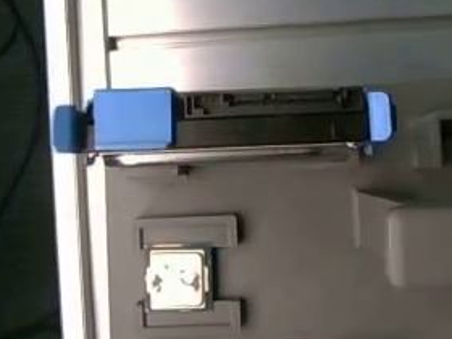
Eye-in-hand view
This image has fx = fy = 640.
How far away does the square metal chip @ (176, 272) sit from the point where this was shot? 13.8 in from the camera.
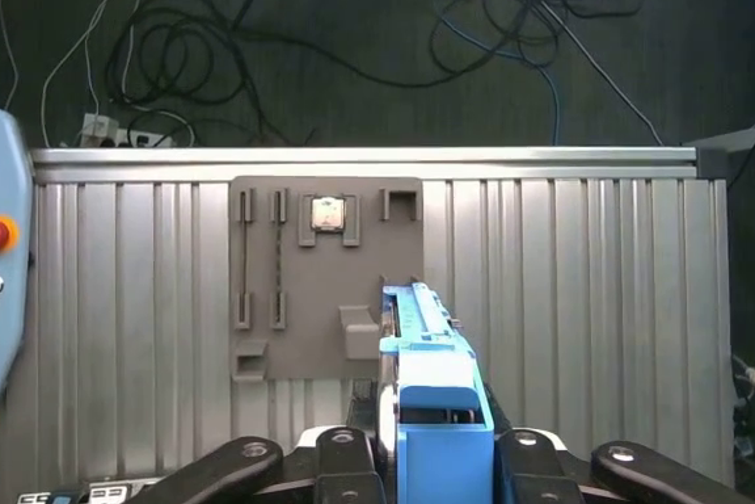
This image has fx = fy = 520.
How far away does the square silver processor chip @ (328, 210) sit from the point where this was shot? 21.6 in from the camera.
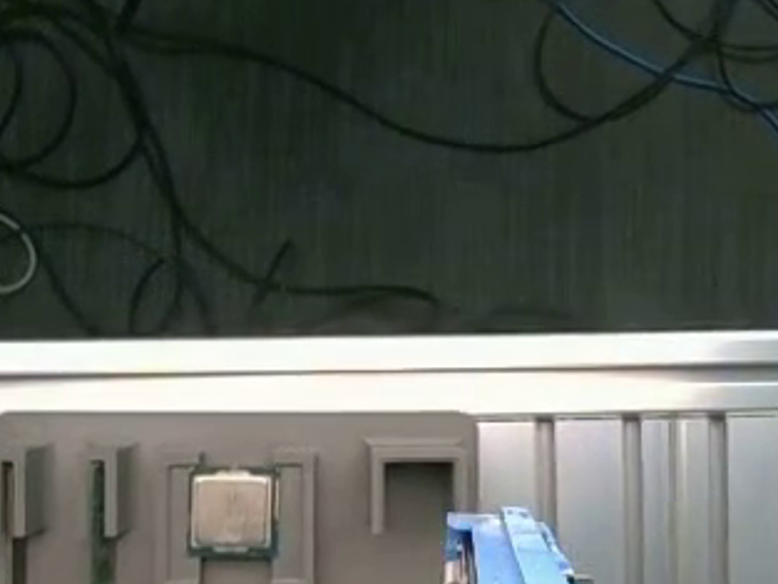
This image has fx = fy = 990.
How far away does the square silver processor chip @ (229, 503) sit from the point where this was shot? 16.0 in from the camera.
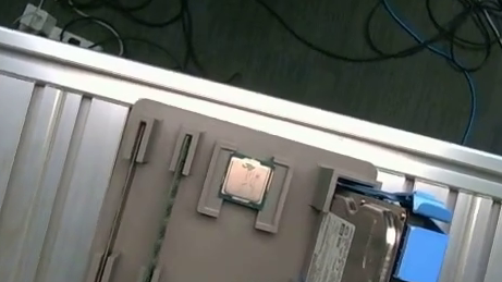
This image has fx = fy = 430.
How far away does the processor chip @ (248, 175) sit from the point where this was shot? 13.3 in from the camera.
